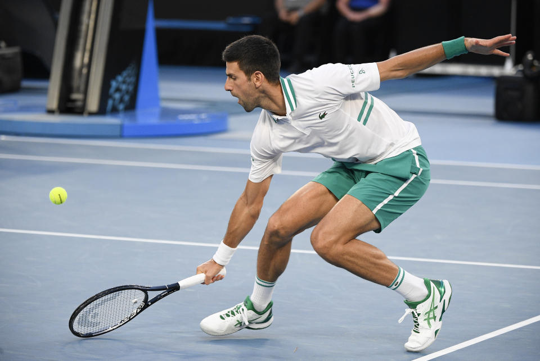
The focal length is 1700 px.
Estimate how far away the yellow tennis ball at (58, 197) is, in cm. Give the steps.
Edge pixels: (49, 195), (67, 195)
Real size ≈ 11.3 cm
Size in pixels = 67 − 49 = 18 px
Depth = focal length × real size ÷ size in pixels = 1700 × 11.3 ÷ 18 = 1067.2 cm
